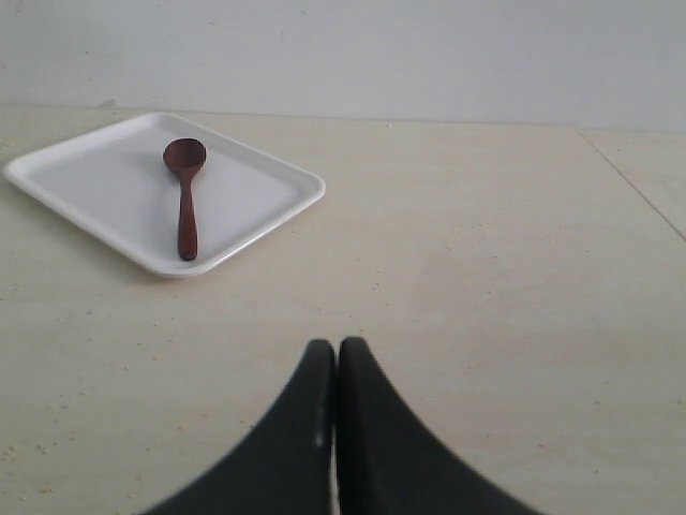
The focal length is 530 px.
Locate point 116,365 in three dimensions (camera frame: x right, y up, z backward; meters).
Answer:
(-0.140, -0.081, -0.332)

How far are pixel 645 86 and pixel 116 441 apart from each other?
707 mm

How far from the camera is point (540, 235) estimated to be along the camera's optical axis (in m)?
0.48

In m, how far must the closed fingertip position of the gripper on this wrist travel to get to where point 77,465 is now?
0.23

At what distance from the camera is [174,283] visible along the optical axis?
397 millimetres

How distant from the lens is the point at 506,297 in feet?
1.34

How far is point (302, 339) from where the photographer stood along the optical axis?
35.9 cm

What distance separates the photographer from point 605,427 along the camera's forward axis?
1.048 ft

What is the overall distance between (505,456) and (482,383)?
5.0cm

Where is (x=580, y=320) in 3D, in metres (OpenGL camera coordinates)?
(0.178, -0.063, -0.395)

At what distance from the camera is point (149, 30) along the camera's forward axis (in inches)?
23.57

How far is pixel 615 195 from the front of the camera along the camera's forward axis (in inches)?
21.87

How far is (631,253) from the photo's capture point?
47.0 cm

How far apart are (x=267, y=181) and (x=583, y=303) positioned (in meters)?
0.30

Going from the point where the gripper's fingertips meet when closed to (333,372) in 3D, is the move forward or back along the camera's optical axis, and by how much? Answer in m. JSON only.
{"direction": "back", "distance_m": 0.022}

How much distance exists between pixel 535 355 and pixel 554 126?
432mm

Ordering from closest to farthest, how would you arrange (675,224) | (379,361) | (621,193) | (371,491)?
1. (371,491)
2. (379,361)
3. (675,224)
4. (621,193)

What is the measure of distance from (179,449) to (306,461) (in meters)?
0.25

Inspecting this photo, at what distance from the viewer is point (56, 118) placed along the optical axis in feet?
2.01

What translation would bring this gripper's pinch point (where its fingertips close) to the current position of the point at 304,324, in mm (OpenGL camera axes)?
(-24, -31, -251)

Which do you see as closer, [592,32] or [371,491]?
[371,491]

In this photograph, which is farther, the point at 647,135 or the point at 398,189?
the point at 647,135

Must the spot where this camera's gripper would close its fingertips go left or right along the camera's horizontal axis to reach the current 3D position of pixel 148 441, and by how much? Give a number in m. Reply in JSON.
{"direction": "left", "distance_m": 0.104}

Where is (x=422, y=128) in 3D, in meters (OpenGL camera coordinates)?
(0.104, 0.134, -0.665)

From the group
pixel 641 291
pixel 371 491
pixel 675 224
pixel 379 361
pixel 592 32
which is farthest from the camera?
pixel 592 32

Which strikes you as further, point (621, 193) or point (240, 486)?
point (621, 193)

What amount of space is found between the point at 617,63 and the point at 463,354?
0.49 m
